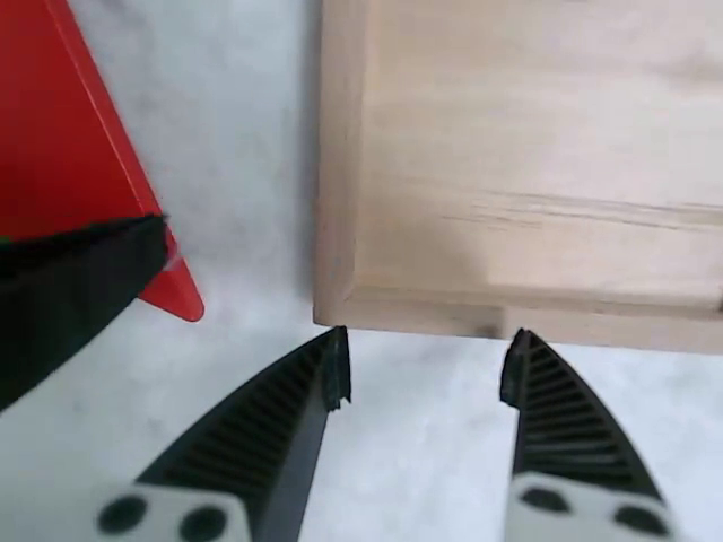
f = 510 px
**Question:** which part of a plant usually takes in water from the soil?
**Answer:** the roots take in water from the soil.

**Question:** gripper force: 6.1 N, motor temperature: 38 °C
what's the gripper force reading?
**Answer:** the gripper force is 6.1 N.

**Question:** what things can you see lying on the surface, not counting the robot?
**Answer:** a shallow wooden tray and a flat red pointed object

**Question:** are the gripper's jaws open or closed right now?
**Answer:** the jaws are open.

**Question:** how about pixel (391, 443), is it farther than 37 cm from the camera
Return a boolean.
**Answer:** False

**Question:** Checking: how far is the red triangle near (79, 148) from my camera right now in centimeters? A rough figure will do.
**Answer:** 12 cm.

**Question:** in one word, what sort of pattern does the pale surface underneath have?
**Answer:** marbled

